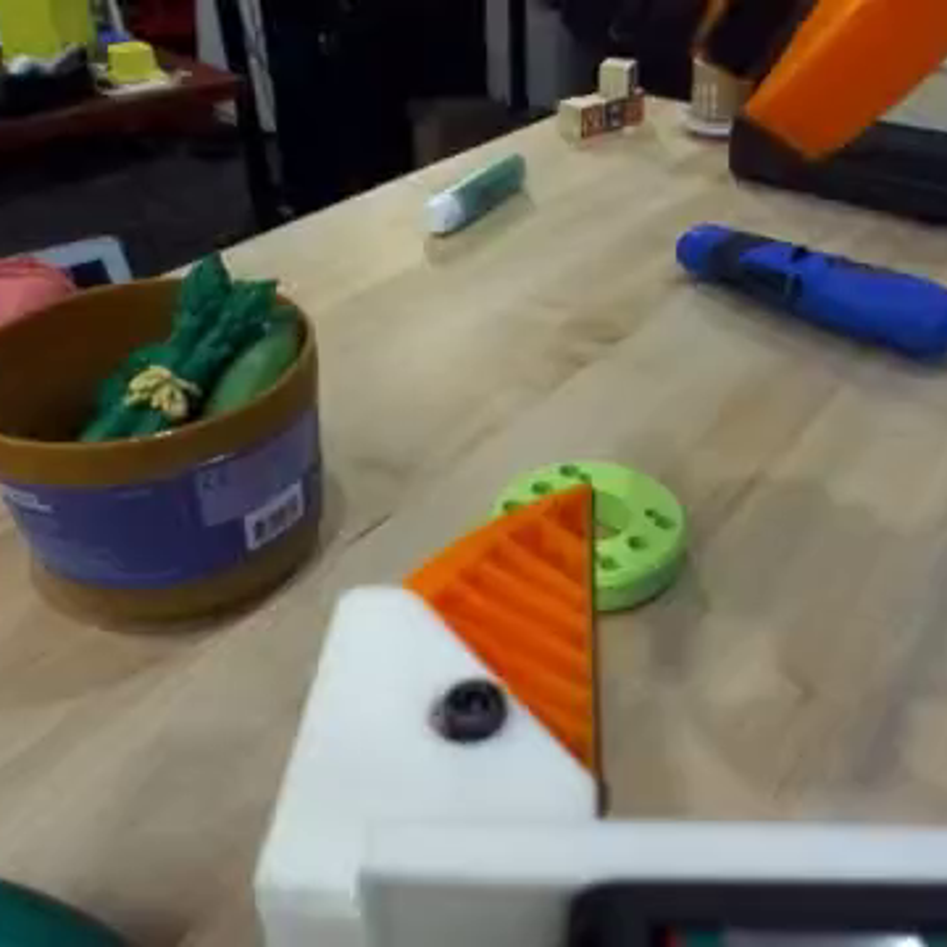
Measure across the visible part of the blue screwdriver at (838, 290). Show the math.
Physical span ~ 4.2 cm
Edges: (827, 327), (847, 261)
Span in the image = sqrt((847 - 827)**2 + (327 - 261)**2) = 69 px
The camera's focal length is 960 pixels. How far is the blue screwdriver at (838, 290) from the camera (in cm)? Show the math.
Depth = focal length * physical span / span in the image = 960 * 4.2 / 69 = 58.4 cm
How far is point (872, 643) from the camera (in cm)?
39.7
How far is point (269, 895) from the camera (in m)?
0.128
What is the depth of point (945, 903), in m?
0.111
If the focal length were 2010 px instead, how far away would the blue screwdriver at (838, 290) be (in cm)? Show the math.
Depth = focal length * physical span / span in the image = 2010 * 4.2 / 69 = 122.3 cm
